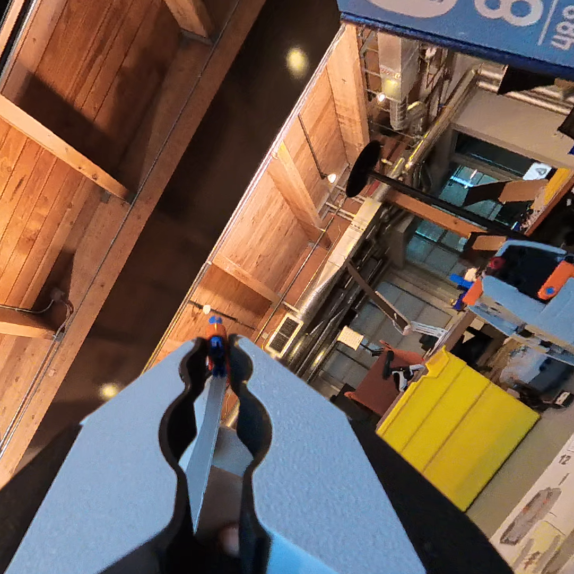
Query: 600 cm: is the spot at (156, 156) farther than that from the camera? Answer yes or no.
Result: no
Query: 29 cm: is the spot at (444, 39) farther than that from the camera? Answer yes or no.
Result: no
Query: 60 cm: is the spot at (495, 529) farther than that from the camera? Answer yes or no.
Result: no
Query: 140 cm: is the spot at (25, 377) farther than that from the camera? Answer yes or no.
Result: yes
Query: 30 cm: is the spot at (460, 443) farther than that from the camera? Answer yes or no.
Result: yes
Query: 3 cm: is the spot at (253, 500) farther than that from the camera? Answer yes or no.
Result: yes
